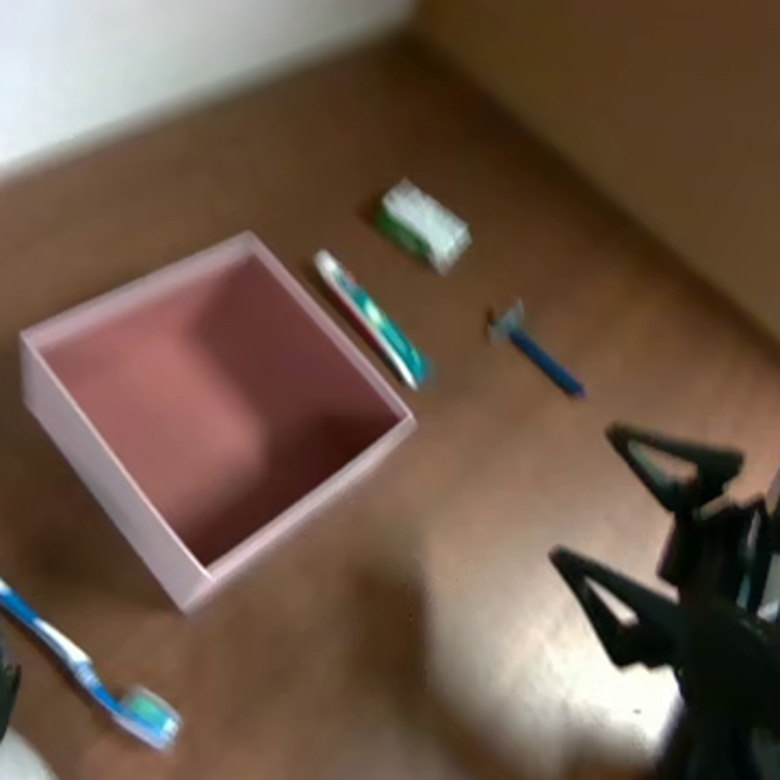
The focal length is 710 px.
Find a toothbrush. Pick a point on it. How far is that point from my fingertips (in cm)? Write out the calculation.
Where the fingertips would meet: pixel (346, 640), depth ~ 9.5 cm
Toothbrush: pixel (391, 343), depth ~ 64.2 cm
Ahead = object depth - fingertip depth = 64.2 - 9.5 = 54.7 cm
Right of the fingertips ~ 3.5 cm
Down from the fingertips ~ -7.8 cm
Total distance = sqrt(ahead**2 + right**2 + down**2) = sqrt(54.7**2 + 3.5**2 + (-7.8)**2) = 55.4 cm
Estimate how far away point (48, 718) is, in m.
0.423
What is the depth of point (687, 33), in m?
0.765
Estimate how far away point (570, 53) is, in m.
0.858
